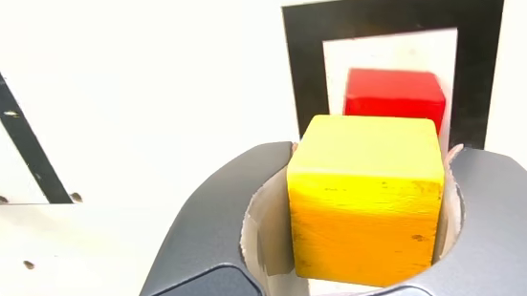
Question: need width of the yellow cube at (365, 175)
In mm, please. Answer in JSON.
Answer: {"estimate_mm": 38}

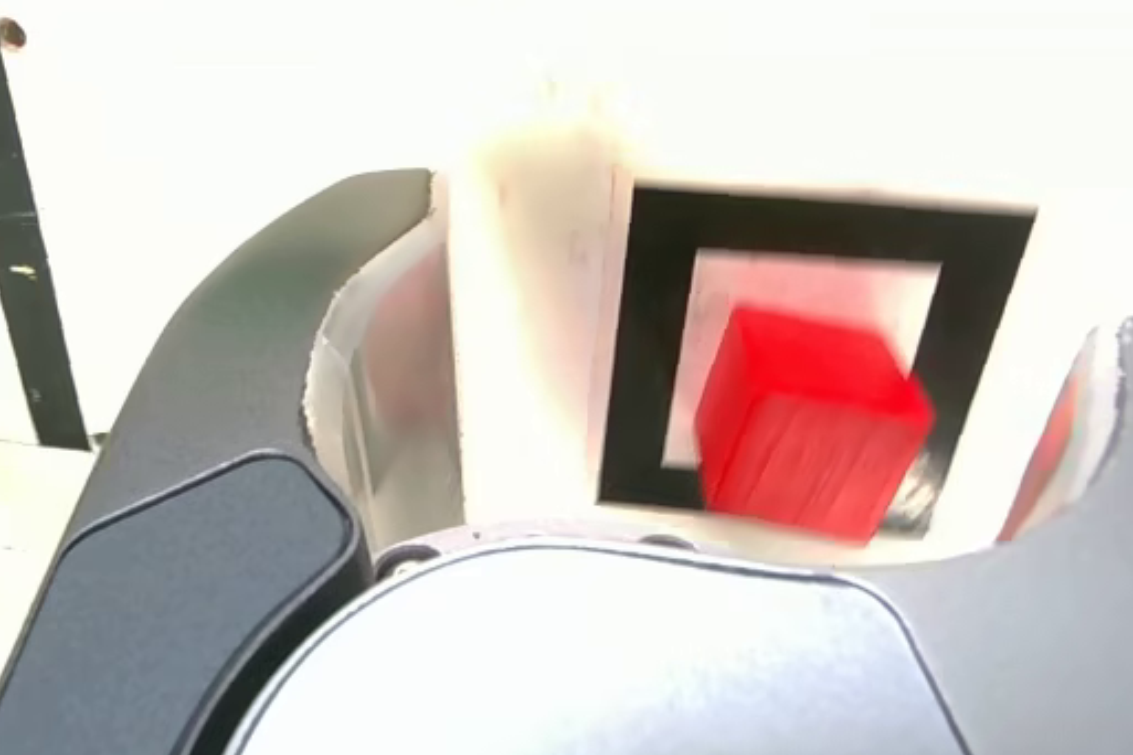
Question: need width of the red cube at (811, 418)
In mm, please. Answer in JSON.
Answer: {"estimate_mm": 55}

